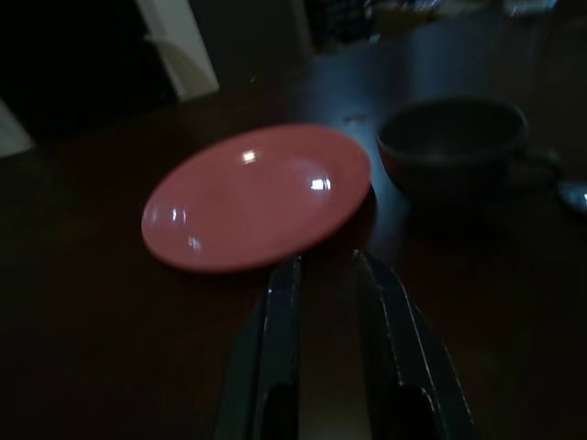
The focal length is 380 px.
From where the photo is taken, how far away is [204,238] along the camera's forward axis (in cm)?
31.4

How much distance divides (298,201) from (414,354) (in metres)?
0.262

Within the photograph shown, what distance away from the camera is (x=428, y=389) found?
6.2cm

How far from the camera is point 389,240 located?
271 mm

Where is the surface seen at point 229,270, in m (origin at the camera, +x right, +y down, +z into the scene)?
(-0.047, 0.037, 0.264)

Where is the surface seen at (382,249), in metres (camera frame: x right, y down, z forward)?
(0.061, 0.022, 0.266)

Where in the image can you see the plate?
[258, 197]

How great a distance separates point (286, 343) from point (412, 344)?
2.4 cm

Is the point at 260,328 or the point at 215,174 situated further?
the point at 215,174

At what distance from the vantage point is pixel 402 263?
25.3cm

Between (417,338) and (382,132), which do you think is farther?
(382,132)

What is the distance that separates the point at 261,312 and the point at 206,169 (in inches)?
13.28

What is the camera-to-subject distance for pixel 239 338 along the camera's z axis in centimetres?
7.5

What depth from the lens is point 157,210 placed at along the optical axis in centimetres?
34.0

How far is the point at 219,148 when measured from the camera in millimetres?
419

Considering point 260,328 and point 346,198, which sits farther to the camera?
point 346,198

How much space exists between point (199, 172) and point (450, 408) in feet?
1.193

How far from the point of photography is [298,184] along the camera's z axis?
13.61 inches
